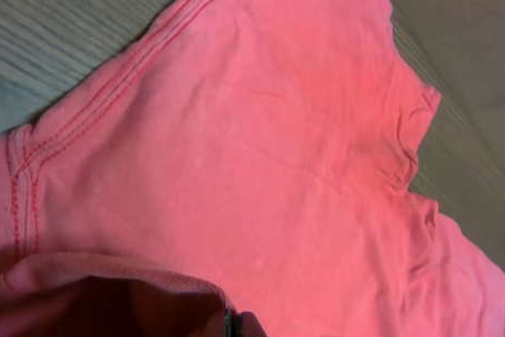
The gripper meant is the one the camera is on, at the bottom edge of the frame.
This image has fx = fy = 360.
hand lined up w/ the fabric at x=217, y=164 to within 20 millimeters? Return JSON.
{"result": true}
